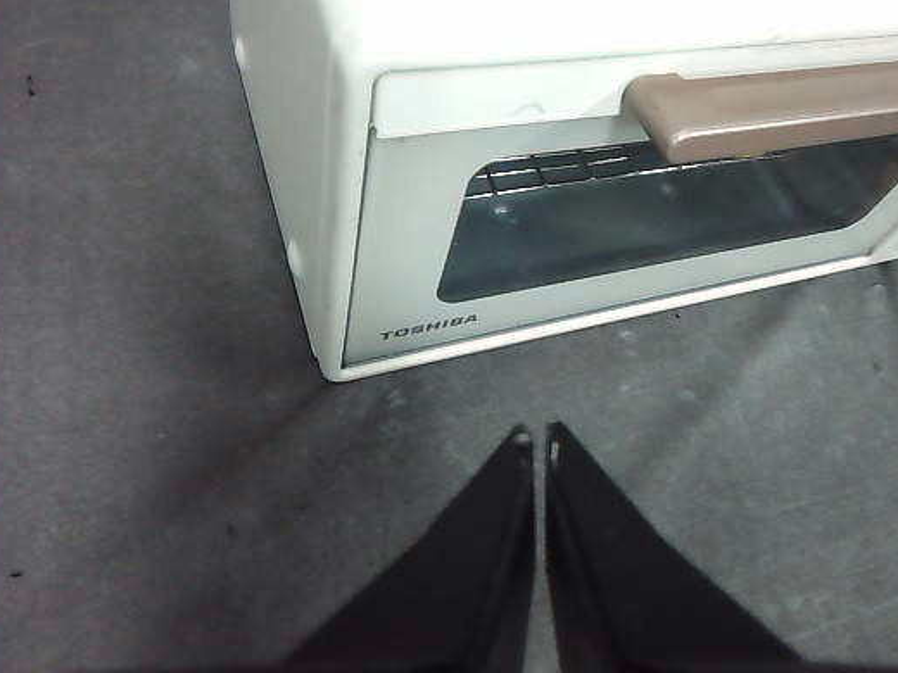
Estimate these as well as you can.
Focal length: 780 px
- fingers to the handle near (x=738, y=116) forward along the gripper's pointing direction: 4.3 inches
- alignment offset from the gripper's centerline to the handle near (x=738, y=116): 2.2 inches to the right / 1.3 inches up
